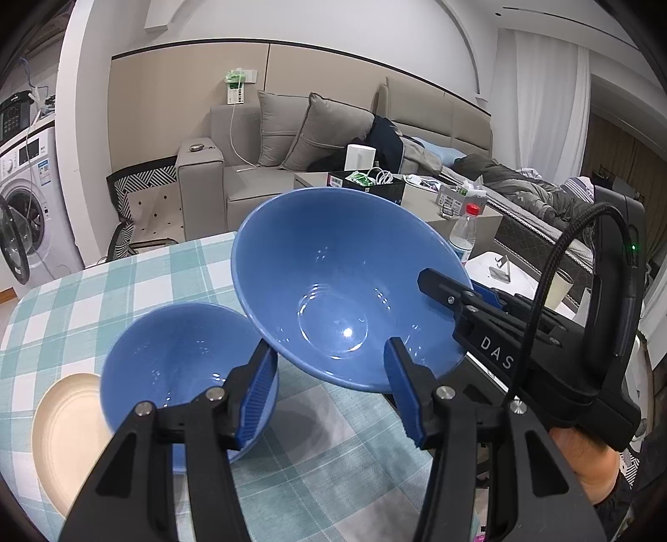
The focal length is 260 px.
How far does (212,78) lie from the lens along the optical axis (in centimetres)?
108.1

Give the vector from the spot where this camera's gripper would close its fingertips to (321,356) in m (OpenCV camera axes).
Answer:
(-0.007, 0.022, 0.046)

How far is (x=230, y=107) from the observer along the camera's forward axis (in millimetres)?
1180

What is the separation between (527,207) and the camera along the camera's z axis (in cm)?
115.2

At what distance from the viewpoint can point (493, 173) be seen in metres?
1.357

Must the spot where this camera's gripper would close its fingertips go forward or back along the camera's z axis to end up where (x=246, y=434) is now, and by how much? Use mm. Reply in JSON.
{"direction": "back", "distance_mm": 60}

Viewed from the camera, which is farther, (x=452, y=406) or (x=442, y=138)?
(x=442, y=138)

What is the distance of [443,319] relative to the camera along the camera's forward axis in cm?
17.3

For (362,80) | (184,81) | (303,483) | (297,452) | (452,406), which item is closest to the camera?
(452,406)

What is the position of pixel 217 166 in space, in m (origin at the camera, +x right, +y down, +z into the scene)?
(-0.421, -0.408, 0.819)

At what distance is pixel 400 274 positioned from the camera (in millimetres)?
218

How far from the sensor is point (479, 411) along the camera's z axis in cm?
6.8

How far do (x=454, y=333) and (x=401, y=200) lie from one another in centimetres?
66.7

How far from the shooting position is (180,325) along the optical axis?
0.235m

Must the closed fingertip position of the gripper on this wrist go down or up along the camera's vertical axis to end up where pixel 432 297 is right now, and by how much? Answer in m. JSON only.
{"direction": "up", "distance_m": 0.020}

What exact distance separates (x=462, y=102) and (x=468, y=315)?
3.030 metres

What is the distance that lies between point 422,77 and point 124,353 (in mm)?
2649

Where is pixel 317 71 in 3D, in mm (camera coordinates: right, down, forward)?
(-98, -1428, 1350)

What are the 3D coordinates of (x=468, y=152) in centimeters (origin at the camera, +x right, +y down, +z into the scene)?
(152.6, -138.7, 231.7)

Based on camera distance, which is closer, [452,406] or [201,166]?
[452,406]

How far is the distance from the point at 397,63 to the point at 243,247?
92.24 inches

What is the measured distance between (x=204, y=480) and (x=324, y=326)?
0.527 feet

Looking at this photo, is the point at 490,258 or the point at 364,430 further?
the point at 490,258

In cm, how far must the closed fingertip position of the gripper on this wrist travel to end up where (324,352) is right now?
5.8

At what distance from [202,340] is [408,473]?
26.5cm

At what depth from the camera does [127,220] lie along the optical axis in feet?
4.238

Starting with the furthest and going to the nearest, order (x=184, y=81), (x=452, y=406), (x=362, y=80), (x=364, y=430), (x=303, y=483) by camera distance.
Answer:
1. (x=362, y=80)
2. (x=184, y=81)
3. (x=364, y=430)
4. (x=303, y=483)
5. (x=452, y=406)
